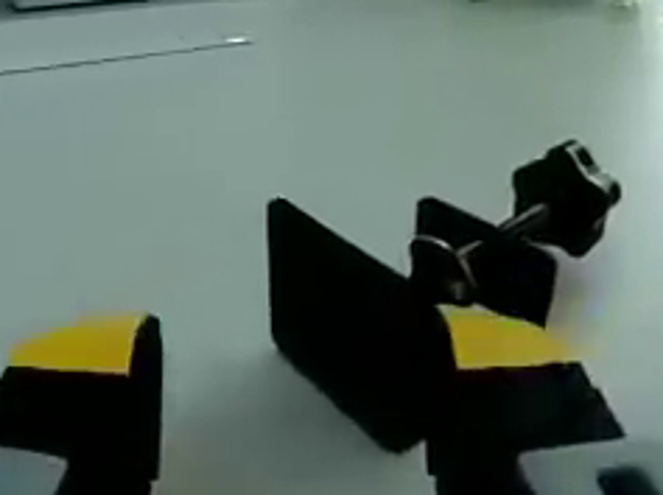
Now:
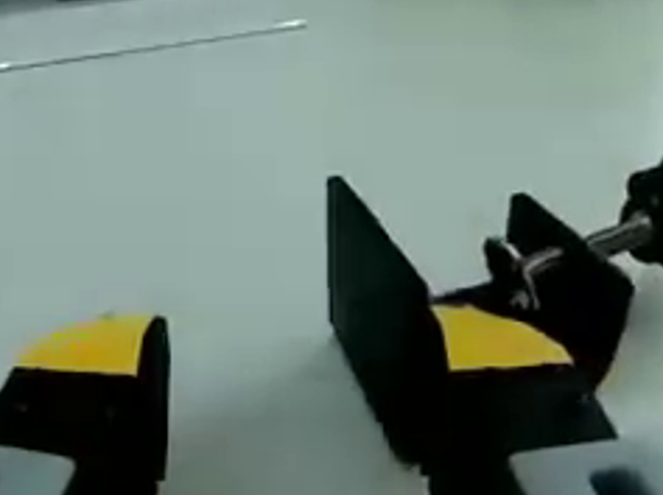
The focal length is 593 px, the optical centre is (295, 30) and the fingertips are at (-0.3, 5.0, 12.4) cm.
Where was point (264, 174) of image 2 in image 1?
[214, 186]
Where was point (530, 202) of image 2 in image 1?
[438, 204]
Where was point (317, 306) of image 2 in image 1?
[261, 319]
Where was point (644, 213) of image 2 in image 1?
[540, 202]
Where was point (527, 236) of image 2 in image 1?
[442, 232]
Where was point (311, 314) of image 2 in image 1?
[258, 326]
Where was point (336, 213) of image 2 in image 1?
[279, 233]
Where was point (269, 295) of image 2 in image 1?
[219, 297]
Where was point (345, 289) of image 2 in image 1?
[290, 303]
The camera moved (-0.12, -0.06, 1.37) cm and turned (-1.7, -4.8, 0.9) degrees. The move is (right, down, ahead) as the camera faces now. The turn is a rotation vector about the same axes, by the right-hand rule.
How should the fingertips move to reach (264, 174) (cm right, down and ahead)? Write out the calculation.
Match in image 1: (214, 186)
Lens distortion: too large to triangulate
Depth by eye ≈ 25.0 cm
Right of the camera ≈ -1.4 cm
Down from the camera ≈ 6.2 cm
From the fingertips = (right, down, depth) − fingertips = (-1.4, 6.2, 25.0) − (-0.3, 5.0, 12.4) = (-1.1, 1.2, 12.6) cm
Between the fingers? no
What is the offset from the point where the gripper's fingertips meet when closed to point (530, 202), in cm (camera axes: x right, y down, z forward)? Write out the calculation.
Match in image 1: (438, 204)
Lens distortion: too large to triangulate
Depth by eye ≈ 14.0 cm
Right of the camera ≈ 6.1 cm
Down from the camera ≈ 4.4 cm
From the fingertips = (right, down, depth) − fingertips = (6.1, 4.4, 14.0) − (-0.3, 5.0, 12.4) = (6.4, -0.6, 1.6) cm
Between the fingers? no
